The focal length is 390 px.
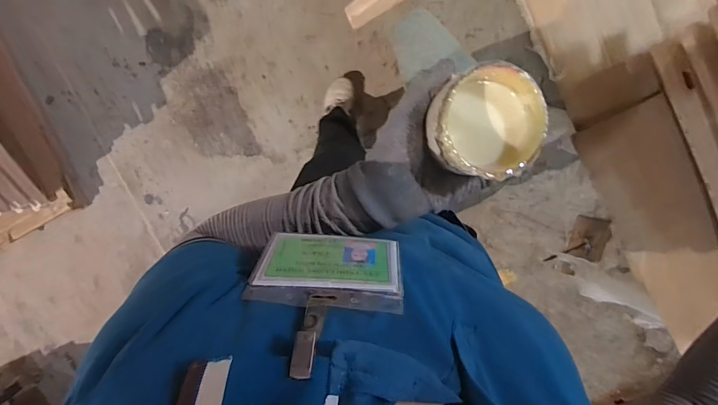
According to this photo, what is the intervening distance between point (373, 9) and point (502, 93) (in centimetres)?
44.9

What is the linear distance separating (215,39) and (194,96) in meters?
0.218

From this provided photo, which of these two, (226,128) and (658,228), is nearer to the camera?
(658,228)

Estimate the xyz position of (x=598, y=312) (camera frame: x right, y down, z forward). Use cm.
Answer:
(87.7, 40.3, 142.9)

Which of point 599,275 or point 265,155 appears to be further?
point 265,155

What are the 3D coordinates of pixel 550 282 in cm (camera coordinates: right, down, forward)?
(69.7, 29.0, 142.0)

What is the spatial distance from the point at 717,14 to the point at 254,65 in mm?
1260

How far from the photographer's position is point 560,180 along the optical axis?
1350 mm

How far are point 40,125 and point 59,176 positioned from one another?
0.203 metres

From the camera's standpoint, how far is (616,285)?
844 mm

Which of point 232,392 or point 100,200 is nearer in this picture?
point 232,392

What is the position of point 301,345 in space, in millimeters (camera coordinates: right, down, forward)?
(-30, 74, 202)

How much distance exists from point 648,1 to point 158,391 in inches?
31.77

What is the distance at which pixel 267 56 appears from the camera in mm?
1391

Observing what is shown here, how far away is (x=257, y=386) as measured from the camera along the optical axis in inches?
7.43

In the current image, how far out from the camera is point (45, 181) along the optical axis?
1.418 metres

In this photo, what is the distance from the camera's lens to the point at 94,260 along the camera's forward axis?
5.344 ft

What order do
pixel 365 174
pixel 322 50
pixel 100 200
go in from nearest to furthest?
pixel 365 174, pixel 322 50, pixel 100 200

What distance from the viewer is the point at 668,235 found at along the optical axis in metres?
0.641

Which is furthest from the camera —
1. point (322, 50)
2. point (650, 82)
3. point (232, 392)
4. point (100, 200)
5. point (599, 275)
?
point (100, 200)

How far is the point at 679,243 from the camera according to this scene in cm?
63.9

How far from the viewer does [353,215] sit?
0.327 meters

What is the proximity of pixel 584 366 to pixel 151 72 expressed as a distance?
1.913 meters
